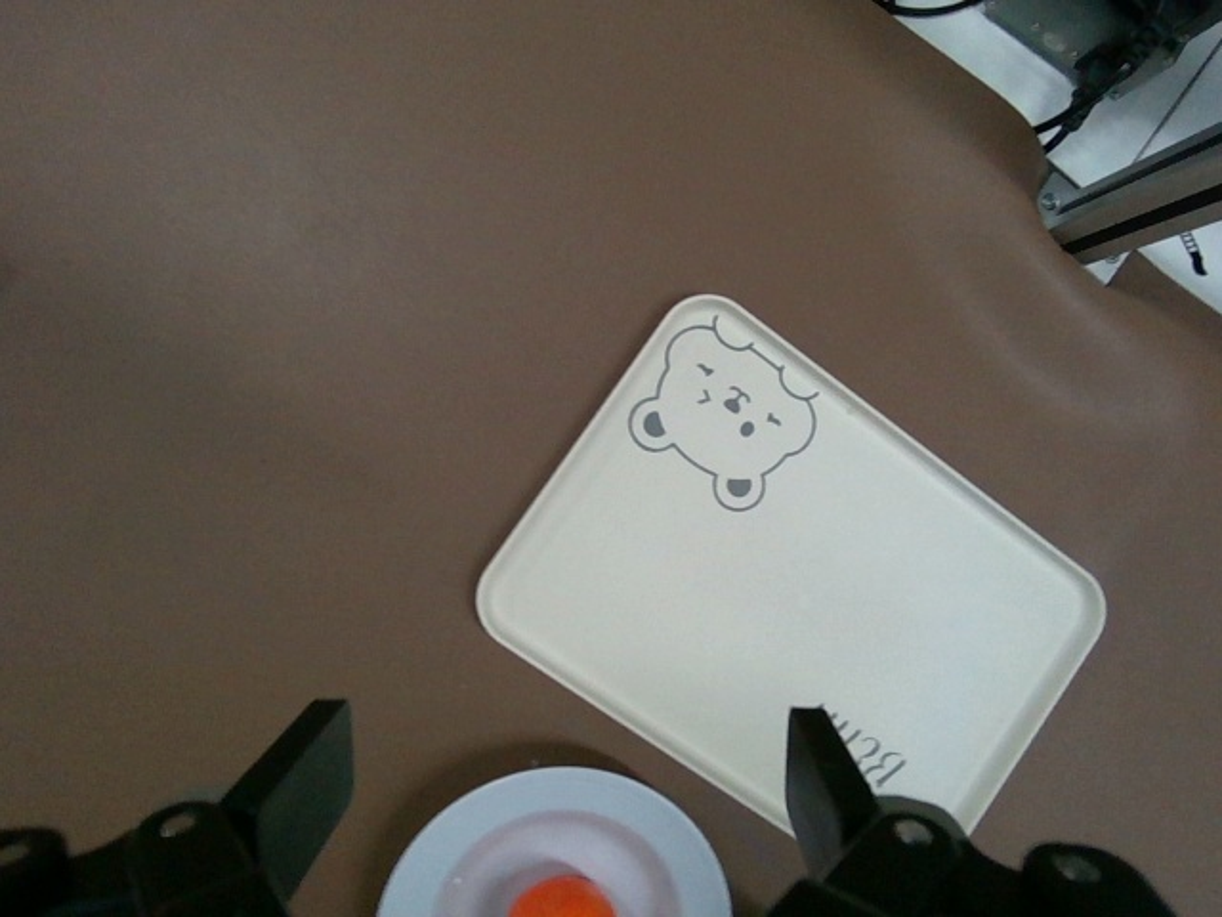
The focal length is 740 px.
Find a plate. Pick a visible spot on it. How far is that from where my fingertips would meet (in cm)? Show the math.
Where the fingertips would meet: at (570, 746), depth ≈ 16.4 cm
Plate: at (480, 862), depth ≈ 46.2 cm
Ahead = object depth - fingertip depth = 46.2 - 16.4 = 29.8 cm
Right of the fingertips ≈ -7.6 cm
Down from the fingertips ≈ 18.6 cm
Straight-line distance = √(ahead² + right² + down²) = √(29.8² + (-7.6)² + 18.6²) = 35.9 cm
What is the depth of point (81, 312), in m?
0.447
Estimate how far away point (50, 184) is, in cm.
44.5
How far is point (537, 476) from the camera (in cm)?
48.1
